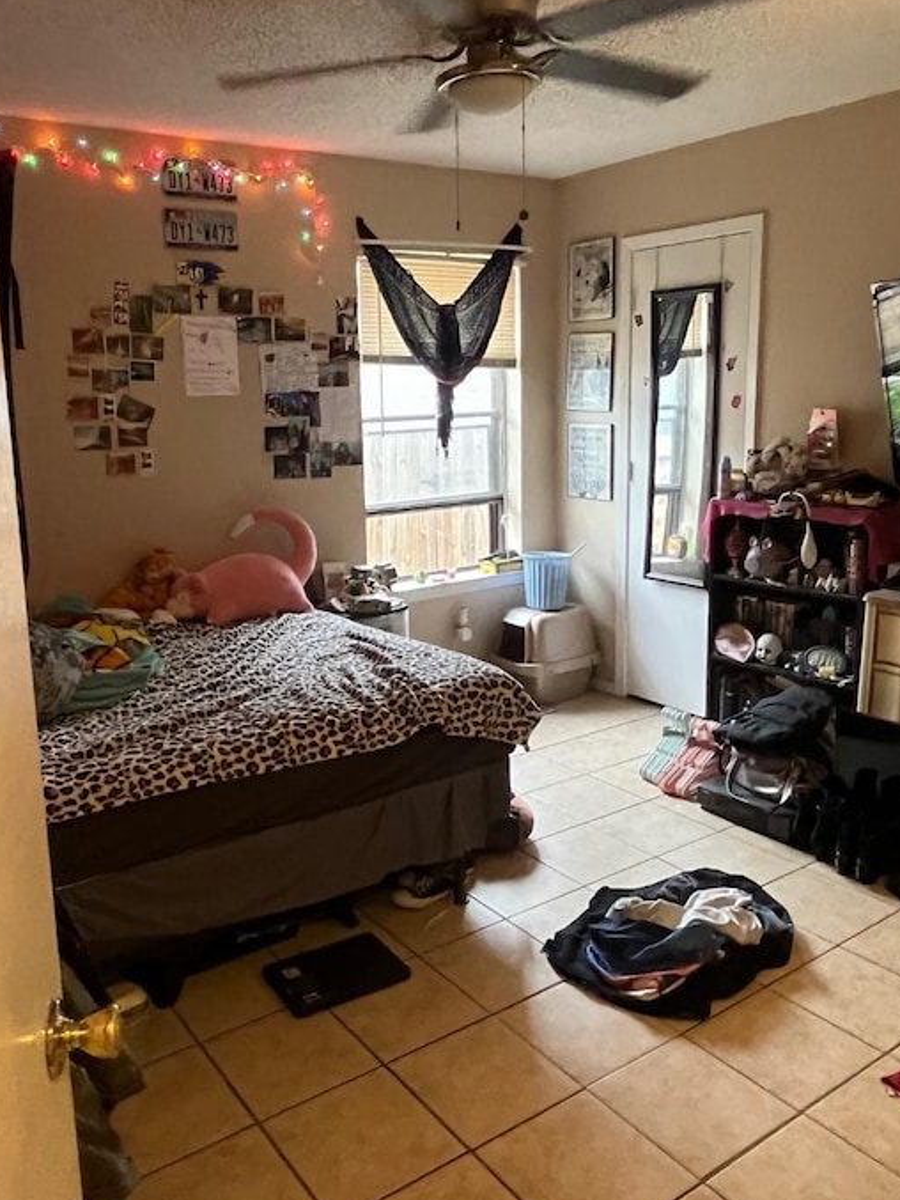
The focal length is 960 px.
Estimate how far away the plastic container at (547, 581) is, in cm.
485.2
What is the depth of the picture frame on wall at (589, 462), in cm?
482.0
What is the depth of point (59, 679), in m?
2.71
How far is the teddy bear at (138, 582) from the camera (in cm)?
376.0
